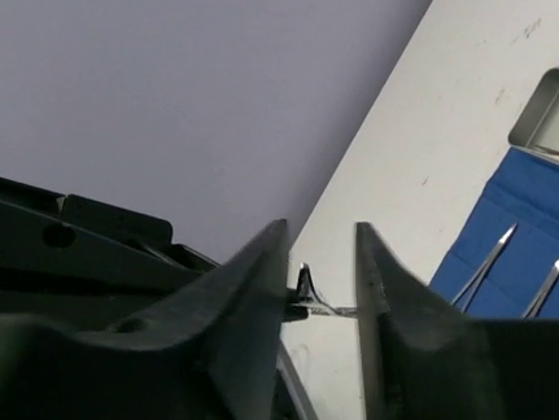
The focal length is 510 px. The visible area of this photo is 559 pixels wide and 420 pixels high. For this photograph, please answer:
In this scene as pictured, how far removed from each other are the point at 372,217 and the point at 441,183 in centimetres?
12.4

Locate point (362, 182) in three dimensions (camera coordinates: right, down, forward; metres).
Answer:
(0.121, -0.041, 0.734)

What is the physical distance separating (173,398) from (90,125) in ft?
2.465

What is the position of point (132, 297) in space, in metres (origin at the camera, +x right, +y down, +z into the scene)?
(-0.045, 0.027, 0.168)

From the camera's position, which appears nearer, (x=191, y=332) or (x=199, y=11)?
(x=191, y=332)

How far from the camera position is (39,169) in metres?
0.754

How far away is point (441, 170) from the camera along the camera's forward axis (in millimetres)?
588

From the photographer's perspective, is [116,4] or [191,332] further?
[116,4]

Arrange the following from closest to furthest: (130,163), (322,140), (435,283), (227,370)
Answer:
(227,370)
(435,283)
(130,163)
(322,140)

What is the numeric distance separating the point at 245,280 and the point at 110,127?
70.9 cm

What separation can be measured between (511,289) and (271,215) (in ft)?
1.597

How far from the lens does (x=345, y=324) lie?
645 millimetres

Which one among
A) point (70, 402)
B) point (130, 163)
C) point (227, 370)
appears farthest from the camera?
point (130, 163)

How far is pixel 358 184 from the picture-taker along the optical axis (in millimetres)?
740

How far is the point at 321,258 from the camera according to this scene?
75.7 centimetres

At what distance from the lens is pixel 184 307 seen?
88mm

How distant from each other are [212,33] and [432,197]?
0.399 m

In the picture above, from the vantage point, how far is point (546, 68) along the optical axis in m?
0.499

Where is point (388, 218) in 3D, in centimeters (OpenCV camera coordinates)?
(14.0, 1.1, 64.7)

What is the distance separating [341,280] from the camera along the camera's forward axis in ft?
2.250

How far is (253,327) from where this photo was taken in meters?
0.093

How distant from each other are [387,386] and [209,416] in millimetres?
28

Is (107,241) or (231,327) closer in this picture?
(231,327)
